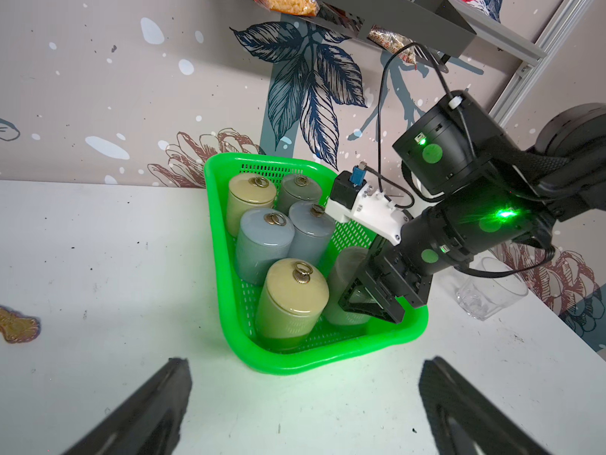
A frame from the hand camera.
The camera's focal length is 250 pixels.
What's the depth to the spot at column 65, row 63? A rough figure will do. The z-distance from the camera to the spot at column 65, row 63 is 0.38 m.
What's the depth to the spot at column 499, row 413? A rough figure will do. The z-distance from the camera to the spot at column 499, row 413 is 0.07 m.
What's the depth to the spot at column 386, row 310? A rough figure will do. The z-distance from the camera to the spot at column 386, row 310 is 0.26 m.
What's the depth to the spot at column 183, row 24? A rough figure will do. The z-distance from the camera to the spot at column 183, row 24 is 0.40 m.
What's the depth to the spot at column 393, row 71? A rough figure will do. The z-distance from the camera to the spot at column 393, row 71 is 0.58 m.
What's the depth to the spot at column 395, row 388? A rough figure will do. The z-distance from the camera to the spot at column 395, row 388 is 0.35 m.
